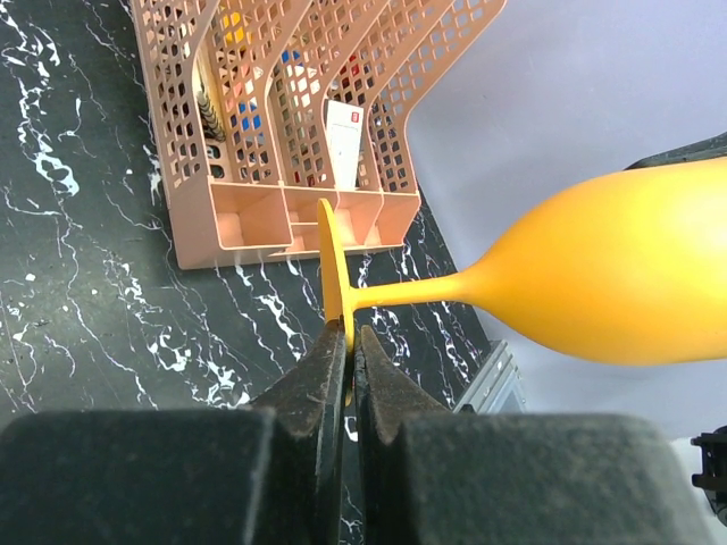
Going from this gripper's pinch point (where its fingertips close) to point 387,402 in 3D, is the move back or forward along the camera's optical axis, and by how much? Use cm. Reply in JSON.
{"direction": "back", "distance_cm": 6.9}

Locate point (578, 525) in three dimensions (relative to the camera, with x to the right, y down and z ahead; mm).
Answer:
(15, 16, 29)

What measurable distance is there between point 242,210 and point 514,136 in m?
0.466

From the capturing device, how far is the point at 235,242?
50.5 centimetres

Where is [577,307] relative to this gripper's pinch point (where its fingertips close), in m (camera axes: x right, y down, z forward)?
(0.080, -0.008, 0.006)

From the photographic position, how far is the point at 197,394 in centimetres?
44.3

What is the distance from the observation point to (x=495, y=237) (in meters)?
0.807

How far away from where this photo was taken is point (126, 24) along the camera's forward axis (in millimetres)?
468

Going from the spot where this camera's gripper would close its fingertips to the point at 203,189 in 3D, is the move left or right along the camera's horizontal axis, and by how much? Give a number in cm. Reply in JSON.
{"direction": "left", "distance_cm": 13.6}

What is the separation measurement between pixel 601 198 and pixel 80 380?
1.331 ft

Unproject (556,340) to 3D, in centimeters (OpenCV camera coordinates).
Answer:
(7.5, 2.4, 16.6)

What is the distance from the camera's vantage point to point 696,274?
14.2 cm

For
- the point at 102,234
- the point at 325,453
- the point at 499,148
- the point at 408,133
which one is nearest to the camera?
the point at 325,453

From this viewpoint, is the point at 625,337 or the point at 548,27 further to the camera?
the point at 548,27

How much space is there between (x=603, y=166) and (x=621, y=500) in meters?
0.754

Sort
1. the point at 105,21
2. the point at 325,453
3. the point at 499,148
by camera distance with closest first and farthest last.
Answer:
the point at 325,453 < the point at 105,21 < the point at 499,148

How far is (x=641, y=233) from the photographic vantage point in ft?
0.483

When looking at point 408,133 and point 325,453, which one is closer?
point 325,453

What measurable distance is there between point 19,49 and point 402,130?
0.440 meters

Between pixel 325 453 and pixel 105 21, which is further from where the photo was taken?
pixel 105 21

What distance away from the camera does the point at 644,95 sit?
1.991 ft

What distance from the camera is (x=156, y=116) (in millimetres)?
460

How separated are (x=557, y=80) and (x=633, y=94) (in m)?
0.104

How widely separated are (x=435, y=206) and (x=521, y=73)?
10.42 inches

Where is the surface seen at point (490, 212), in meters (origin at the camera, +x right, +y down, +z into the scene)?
(0.240, -0.111, 0.792)

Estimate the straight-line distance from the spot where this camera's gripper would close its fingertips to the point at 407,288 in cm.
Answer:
2.9

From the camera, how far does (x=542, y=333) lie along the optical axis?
167 mm
